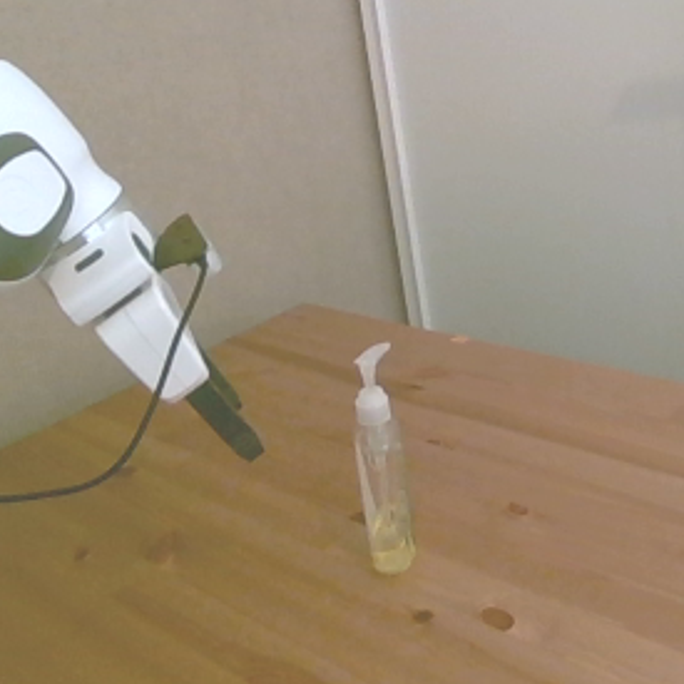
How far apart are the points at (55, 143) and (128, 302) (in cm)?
12.2
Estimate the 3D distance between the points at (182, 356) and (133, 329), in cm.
3.8
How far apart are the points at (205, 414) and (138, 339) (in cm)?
10.1
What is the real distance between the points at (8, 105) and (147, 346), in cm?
18.7
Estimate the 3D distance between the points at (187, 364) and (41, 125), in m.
0.192
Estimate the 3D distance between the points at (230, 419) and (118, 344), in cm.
12.3
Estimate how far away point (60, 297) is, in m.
0.672
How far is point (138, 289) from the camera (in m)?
0.680
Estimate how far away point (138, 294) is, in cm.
67.6
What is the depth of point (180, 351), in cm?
67.9
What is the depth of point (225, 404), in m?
0.745
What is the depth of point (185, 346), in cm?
68.0
